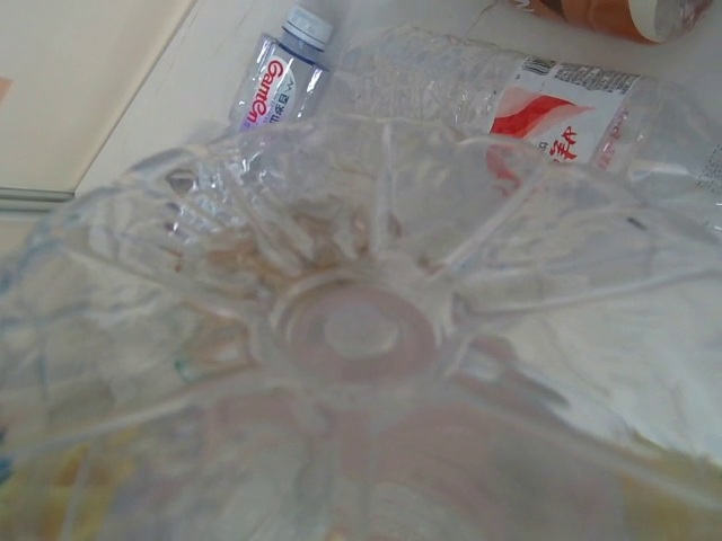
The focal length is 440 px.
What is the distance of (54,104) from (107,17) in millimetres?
159

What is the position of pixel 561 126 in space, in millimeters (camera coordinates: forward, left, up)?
(179, -82, 58)

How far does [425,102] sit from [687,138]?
0.364ft

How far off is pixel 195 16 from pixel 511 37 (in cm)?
35.3

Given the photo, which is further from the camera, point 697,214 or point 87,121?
point 87,121

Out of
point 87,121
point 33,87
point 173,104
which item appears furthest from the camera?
point 87,121

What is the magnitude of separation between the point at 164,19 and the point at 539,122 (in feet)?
1.582

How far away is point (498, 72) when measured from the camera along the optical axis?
0.197 m

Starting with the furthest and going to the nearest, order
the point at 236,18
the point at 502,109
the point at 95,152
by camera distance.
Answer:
the point at 95,152 → the point at 236,18 → the point at 502,109

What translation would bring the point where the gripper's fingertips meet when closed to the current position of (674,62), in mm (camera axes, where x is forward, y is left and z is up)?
(110, -145, 131)

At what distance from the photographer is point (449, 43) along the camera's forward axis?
0.217m

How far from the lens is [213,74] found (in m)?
0.440

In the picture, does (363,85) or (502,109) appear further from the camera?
(363,85)

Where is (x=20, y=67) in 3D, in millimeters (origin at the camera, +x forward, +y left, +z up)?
(494, 380, 229)

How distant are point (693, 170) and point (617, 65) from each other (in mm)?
87

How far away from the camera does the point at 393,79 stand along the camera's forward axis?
0.758ft

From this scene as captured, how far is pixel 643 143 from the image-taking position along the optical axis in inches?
6.57

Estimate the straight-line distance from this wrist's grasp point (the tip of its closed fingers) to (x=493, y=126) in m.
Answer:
0.153

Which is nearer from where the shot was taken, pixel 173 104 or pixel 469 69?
pixel 469 69

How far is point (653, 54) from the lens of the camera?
0.209m

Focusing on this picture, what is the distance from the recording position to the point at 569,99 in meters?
0.177

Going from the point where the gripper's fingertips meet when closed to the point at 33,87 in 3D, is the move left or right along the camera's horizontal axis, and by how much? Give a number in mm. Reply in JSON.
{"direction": "left", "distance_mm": 391}

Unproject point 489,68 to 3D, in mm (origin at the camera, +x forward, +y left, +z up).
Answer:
(200, -59, 92)

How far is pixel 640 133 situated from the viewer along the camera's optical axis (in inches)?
6.57

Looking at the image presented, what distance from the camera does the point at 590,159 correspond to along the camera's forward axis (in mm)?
173
